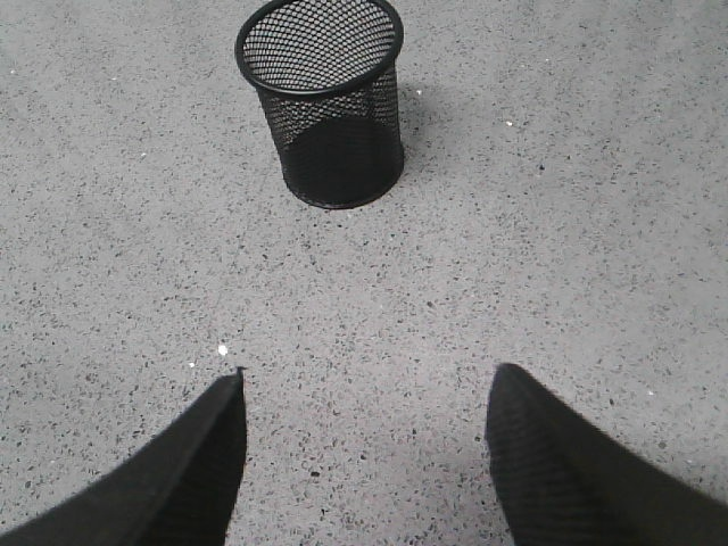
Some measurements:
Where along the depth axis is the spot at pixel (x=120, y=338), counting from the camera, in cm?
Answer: 31.6
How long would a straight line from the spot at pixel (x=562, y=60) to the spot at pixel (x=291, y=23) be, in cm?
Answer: 20.0
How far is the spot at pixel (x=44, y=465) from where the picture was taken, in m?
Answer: 0.280
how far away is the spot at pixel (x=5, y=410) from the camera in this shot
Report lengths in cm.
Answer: 29.8
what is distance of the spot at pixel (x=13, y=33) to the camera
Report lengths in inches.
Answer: 19.6
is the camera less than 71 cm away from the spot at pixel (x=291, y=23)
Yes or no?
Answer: Yes
